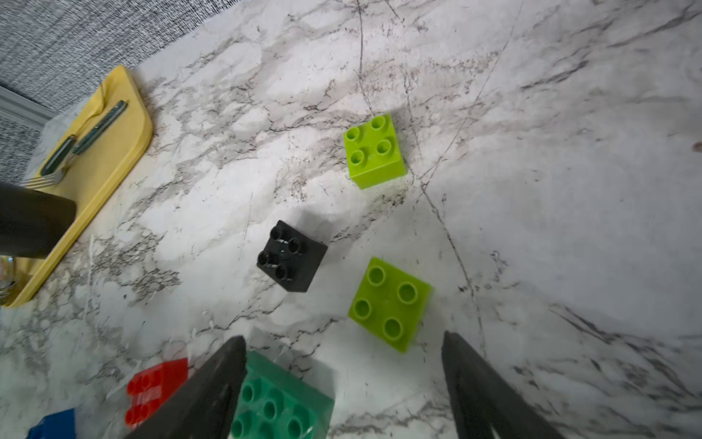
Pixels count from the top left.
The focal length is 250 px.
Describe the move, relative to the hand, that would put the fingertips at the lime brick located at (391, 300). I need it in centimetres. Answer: Right 2.2 centimetres, up 0.1 centimetres, forward 2.4 centimetres.
